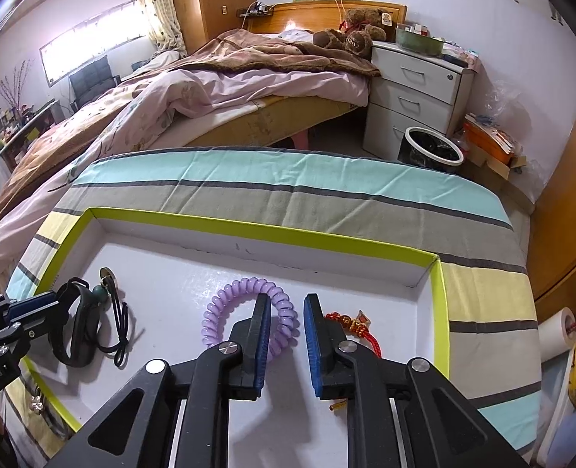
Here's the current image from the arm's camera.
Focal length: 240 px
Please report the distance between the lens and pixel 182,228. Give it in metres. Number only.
0.150
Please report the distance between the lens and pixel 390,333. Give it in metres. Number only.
0.119
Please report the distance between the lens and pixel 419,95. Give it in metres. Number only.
0.732
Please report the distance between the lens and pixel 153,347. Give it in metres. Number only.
0.117
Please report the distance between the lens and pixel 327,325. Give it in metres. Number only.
0.093
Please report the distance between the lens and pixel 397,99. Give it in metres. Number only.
0.822
